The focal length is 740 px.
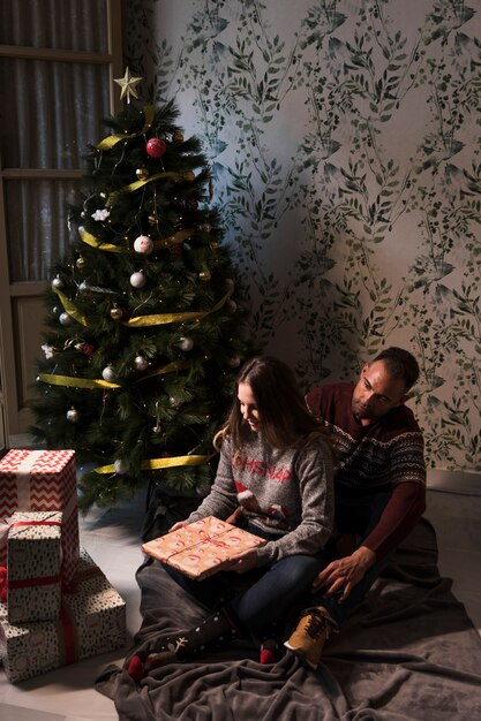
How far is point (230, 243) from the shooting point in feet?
11.3

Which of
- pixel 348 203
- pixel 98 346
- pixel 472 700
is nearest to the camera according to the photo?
pixel 472 700

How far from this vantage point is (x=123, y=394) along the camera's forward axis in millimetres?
2600

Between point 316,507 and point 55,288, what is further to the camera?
point 55,288

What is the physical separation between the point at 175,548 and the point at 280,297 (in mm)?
1659

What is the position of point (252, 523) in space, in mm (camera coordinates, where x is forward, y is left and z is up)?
(2193, -34, -481)

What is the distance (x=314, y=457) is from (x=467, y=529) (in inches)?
43.9

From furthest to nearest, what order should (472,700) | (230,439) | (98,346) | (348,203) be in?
(348,203) → (98,346) → (230,439) → (472,700)

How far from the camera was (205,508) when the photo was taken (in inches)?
87.3

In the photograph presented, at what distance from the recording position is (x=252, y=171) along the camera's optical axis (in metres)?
3.31

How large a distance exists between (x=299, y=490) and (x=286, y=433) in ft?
0.56

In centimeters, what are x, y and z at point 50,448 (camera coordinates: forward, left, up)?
(279, 71, -33)

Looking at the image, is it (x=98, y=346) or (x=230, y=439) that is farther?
(x=98, y=346)

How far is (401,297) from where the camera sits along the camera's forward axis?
3148 millimetres

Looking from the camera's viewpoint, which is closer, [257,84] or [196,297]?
[196,297]

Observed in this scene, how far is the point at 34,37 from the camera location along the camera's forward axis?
128 inches

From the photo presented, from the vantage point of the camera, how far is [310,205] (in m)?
3.23

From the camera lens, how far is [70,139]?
3396 mm

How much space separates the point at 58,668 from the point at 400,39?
100 inches

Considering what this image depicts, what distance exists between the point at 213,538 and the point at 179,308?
0.88 metres

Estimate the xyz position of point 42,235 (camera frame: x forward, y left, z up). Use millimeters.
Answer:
(3441, 918, 579)

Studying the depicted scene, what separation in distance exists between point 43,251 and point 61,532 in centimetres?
176

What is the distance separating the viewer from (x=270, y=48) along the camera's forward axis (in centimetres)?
315
